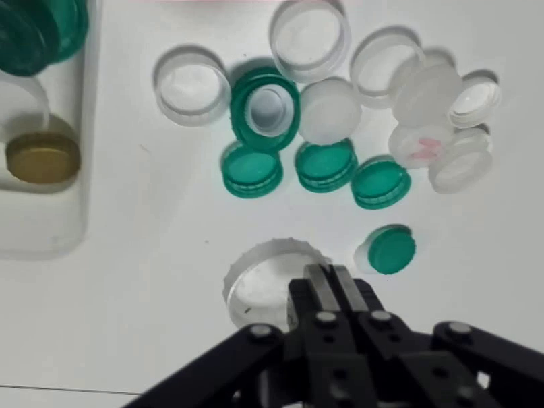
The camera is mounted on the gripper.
1. What's the camera's distance to the gold disc at 44,161? Answer in a sentence.
The gold disc at 44,161 is at a depth of 10.0 in.
2. What gripper opening do I need for the gold disc at 44,161? Answer in a sentence.
The physical width of the gold disc at 44,161 comes out to 1.5 in.
